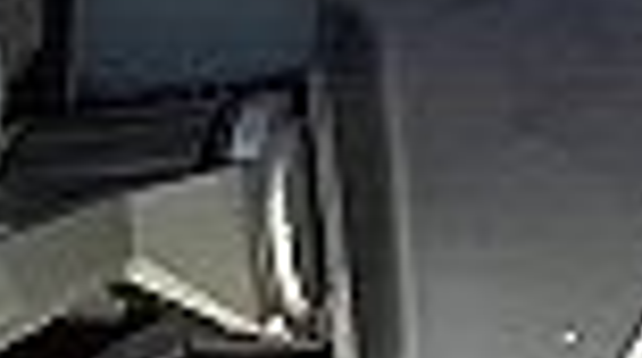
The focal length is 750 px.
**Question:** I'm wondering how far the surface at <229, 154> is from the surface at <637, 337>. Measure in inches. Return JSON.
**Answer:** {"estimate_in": 8.4}

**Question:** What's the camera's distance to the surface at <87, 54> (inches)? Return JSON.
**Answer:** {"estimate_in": 19.4}

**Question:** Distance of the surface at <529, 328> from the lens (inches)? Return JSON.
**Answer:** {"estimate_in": 15.3}

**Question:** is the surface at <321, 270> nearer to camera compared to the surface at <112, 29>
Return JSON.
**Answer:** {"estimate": true}

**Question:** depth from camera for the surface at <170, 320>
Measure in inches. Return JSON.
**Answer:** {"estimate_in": 11.9}

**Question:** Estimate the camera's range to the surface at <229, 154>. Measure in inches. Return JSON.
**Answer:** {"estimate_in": 13.7}

